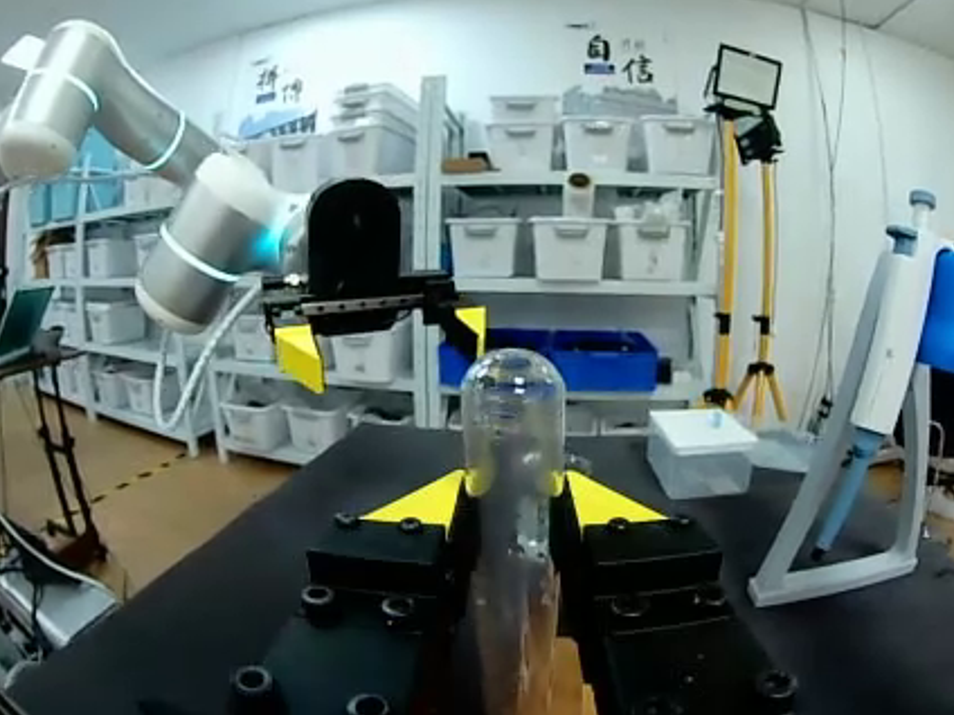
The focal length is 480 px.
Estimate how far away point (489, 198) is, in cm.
223.8
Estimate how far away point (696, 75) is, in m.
2.190
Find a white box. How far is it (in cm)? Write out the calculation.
Pixel: (570, 246)
Edge pixels: (534, 248), (604, 248)
Span in pixels = 604 − 534 = 70 px
Real span ≈ 25.8 cm
Distance = focal length × real span / span in pixels = 480 × 25.8 / 70 = 176.9 cm
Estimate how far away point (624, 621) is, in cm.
6.2
